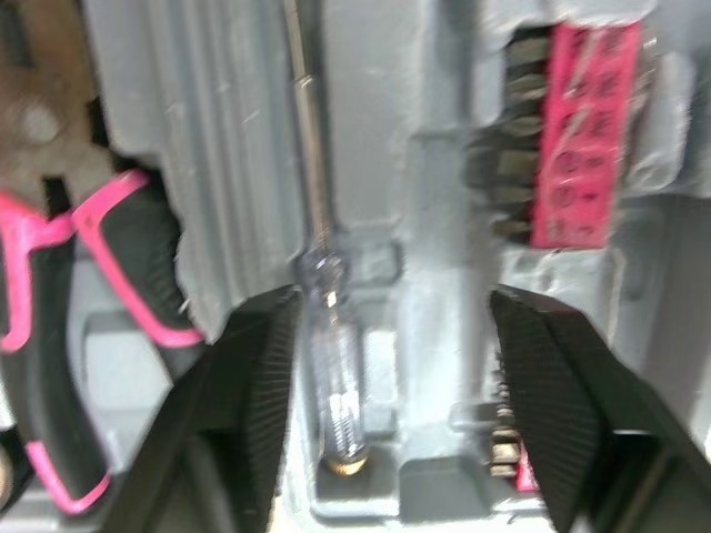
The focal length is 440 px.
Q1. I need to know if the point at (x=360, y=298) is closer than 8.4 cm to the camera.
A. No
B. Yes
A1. A. No

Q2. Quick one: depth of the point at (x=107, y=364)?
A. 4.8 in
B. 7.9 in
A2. A. 4.8 in

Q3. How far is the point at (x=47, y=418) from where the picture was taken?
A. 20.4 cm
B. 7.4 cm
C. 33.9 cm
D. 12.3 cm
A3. D. 12.3 cm

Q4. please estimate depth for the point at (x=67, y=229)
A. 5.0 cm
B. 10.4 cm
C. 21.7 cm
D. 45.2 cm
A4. B. 10.4 cm

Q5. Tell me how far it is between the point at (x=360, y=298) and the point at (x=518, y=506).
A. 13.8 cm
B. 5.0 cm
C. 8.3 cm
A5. C. 8.3 cm

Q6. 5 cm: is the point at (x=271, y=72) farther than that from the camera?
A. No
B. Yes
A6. B. Yes

